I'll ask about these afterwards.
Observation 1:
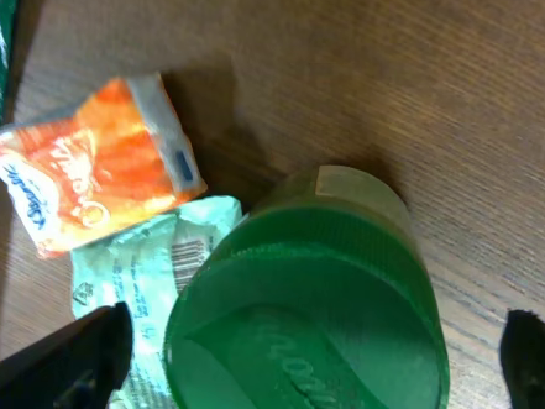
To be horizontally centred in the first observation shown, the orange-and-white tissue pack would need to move right.
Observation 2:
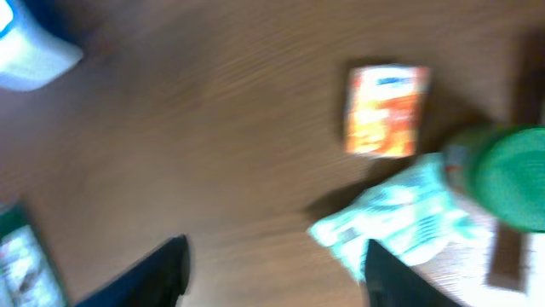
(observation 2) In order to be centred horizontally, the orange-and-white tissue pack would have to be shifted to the left.
